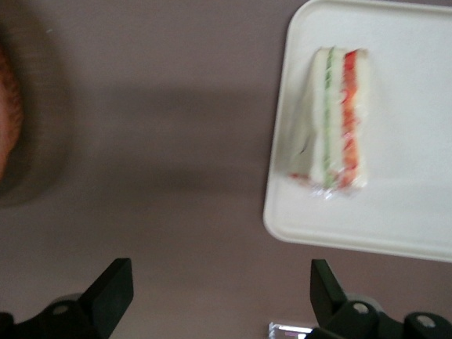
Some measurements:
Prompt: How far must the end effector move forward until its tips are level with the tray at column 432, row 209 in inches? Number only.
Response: 7.2

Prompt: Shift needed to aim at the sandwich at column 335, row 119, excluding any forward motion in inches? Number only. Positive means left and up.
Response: (-3.7, 3.0)

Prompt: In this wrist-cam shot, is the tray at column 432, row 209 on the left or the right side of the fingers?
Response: right

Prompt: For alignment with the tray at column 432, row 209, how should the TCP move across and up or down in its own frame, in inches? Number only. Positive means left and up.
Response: (-9.0, -1.1)

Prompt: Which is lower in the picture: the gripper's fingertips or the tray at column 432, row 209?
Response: the gripper's fingertips

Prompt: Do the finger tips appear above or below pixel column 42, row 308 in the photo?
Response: above

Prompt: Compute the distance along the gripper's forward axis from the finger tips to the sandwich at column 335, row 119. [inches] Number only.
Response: 5.0

